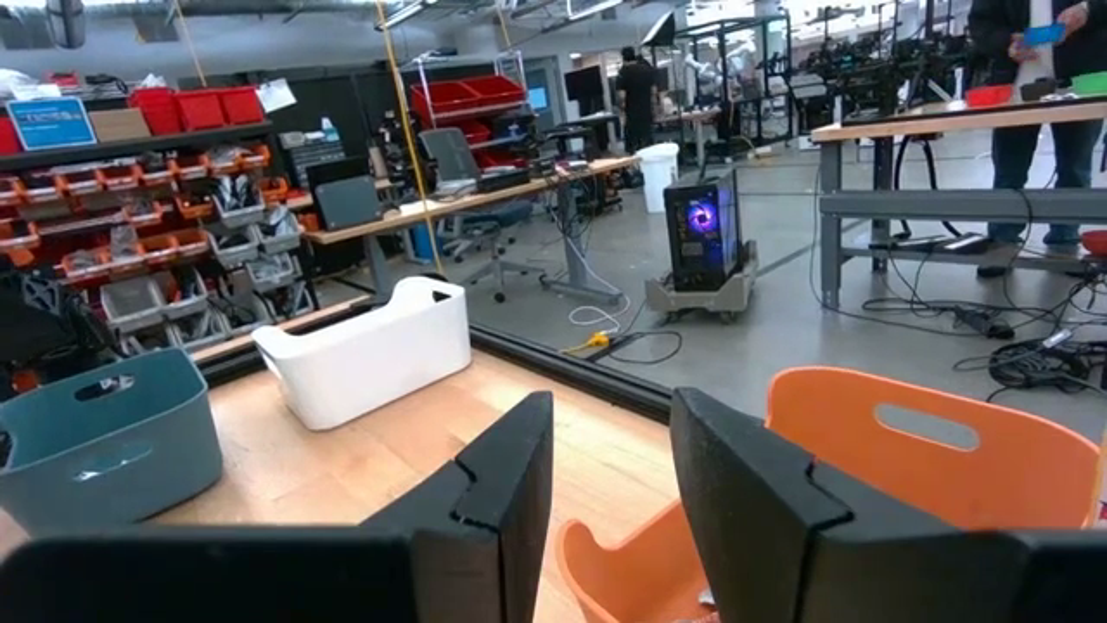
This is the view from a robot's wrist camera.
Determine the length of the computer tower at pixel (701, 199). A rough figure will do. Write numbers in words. Five hundred fifty-four millimetres
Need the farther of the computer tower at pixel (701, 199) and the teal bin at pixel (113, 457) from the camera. The computer tower
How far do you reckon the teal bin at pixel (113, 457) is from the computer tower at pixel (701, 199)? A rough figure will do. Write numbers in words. Two thousand four hundred seventy-five millimetres
